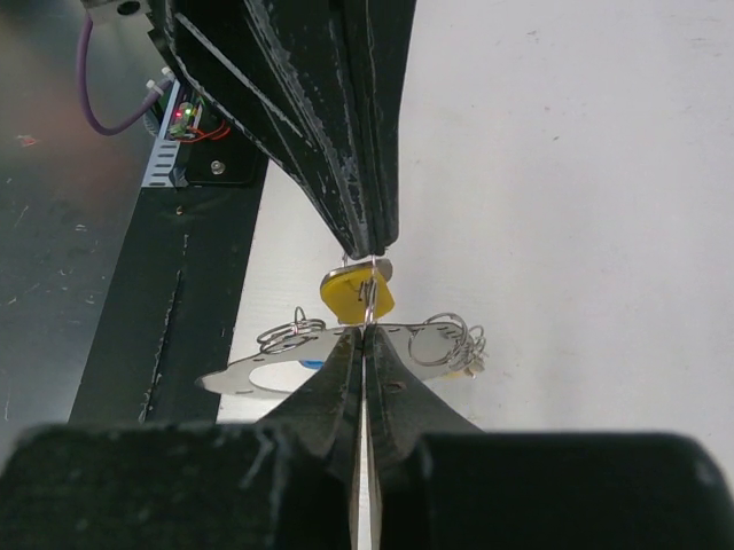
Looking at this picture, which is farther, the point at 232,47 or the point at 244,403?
the point at 244,403

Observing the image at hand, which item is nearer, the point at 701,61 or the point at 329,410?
the point at 329,410

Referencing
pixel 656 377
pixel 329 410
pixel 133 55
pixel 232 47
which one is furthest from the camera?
pixel 133 55

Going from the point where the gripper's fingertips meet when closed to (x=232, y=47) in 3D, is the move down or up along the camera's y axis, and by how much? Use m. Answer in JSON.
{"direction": "up", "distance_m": 0.077}

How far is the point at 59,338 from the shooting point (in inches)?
17.56

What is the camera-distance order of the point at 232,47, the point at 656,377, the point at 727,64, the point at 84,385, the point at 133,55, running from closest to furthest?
the point at 232,47
the point at 656,377
the point at 84,385
the point at 727,64
the point at 133,55

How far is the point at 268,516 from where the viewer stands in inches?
1.20

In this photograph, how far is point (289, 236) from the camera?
1.509 ft

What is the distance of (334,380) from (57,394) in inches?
16.80

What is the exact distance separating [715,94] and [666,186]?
117 mm

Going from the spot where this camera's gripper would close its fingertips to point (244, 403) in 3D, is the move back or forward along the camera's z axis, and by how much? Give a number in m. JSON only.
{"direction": "forward", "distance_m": 0.256}

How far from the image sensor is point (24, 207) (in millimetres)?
508

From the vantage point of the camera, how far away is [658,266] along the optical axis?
0.408 meters

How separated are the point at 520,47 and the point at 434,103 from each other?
113 mm

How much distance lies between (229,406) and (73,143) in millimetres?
348

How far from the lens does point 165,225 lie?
47.9cm

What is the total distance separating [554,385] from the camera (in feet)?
1.254

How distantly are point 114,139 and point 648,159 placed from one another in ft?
1.758

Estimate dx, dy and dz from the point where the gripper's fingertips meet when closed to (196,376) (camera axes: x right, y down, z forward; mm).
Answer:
(-144, 67, 269)

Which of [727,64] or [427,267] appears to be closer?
[427,267]

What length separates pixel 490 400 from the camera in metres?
0.383

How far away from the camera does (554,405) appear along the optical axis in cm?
37.6

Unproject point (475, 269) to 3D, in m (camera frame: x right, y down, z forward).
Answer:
(0.093, -0.004, 0.426)

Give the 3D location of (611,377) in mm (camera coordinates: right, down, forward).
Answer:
(189, 79, 379)

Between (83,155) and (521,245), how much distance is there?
0.459 metres

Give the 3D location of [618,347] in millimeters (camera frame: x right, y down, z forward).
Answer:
(198, 57, 387)

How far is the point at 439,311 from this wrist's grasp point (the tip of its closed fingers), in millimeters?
273
